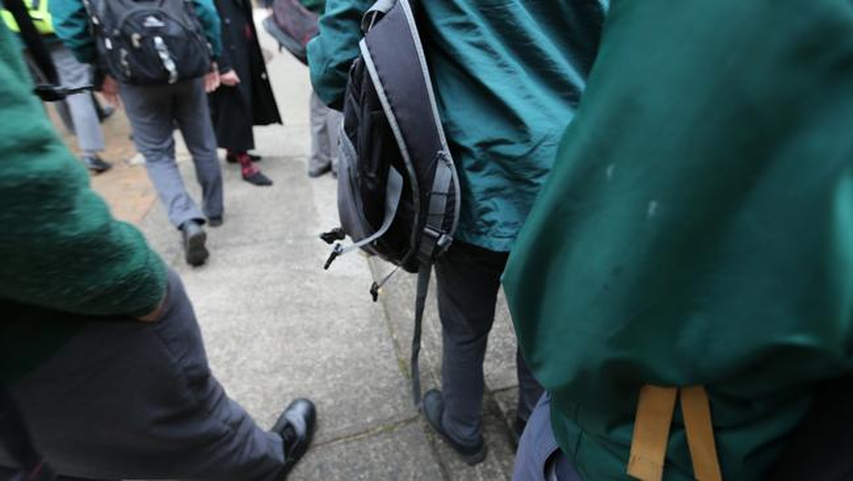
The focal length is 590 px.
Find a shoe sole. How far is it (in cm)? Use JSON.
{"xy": [454, 444], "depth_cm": 176.2}
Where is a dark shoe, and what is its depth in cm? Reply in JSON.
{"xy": [438, 427], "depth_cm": 182.1}
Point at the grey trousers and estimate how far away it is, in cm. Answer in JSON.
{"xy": [470, 337], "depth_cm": 159.0}
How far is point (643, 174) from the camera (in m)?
0.666
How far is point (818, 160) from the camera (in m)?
0.611
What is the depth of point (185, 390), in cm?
122.3
